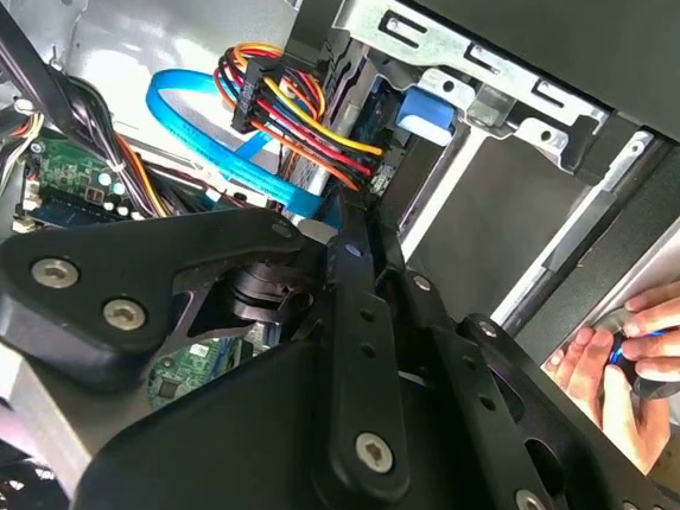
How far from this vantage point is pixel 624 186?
0.475 feet

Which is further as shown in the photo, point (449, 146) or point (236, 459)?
point (449, 146)

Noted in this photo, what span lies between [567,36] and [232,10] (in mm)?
203

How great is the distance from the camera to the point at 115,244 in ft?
0.26

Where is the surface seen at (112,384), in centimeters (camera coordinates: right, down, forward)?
(-3.2, 1.8, 6.6)

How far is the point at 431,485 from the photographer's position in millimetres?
71

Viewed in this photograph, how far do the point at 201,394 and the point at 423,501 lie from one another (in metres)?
0.04

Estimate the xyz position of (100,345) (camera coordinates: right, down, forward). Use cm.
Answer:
(-3.2, 1.2, 6.2)

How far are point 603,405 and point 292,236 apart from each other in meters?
0.37

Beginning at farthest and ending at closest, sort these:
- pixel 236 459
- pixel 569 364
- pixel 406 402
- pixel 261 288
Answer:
pixel 569 364 > pixel 261 288 > pixel 406 402 > pixel 236 459

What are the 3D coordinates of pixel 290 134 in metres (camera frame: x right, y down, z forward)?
(-0.016, -0.038, 0.148)

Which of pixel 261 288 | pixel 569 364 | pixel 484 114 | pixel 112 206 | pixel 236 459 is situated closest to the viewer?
pixel 236 459

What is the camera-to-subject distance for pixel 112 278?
2.86 inches

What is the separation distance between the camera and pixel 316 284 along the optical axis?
0.375 feet

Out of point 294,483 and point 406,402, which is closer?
point 294,483

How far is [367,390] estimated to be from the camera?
2.85 inches

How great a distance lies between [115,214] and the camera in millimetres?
296

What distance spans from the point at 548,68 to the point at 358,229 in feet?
0.21

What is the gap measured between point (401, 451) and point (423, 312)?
0.05 meters

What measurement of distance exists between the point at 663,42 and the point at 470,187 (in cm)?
14.7

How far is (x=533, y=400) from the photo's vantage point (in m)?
0.10

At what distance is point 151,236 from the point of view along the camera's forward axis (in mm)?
86

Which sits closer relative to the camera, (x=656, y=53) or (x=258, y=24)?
(x=656, y=53)
